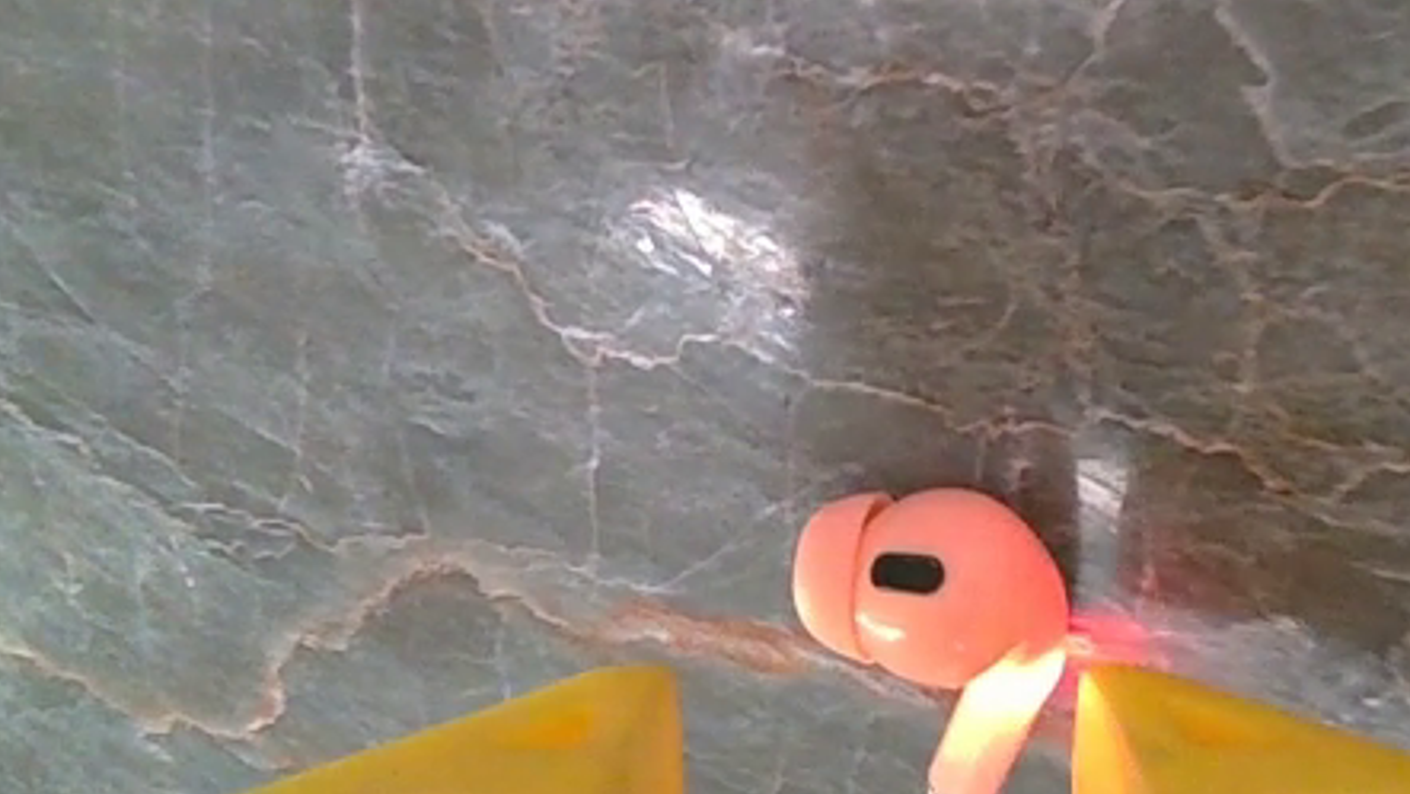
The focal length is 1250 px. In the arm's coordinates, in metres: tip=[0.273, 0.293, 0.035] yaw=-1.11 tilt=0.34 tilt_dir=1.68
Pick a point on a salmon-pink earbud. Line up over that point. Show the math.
Salmon-pink earbud: pixel (936, 585)
Spot straight below the gripper: (909, 660)
Gap right in the image ≈ 0.002 m
Gap up in the image ≈ 0.007 m
Image right, in the arm's axes = (cos(yaw), sin(yaw)) = (cos(-1.11), sin(-1.11)) = (0.445, -0.896)
Image up, in the arm's axes = (-sin(yaw), cos(yaw)) = (0.896, 0.445)
Move = gap right × image right + gap up × image up = 0.002 × (0.445, -0.896) + 0.007 × (0.896, 0.445) = (0.007, 0.001) m
Target = tip + move = (0.273, 0.293) + (0.007, 0.001) = (0.280, 0.294) m
Length of the move = √(0.007² + 0.001²) = 0.007 m
Lined up already (within 0.02 m)? 0.007 < 0.02, so yes
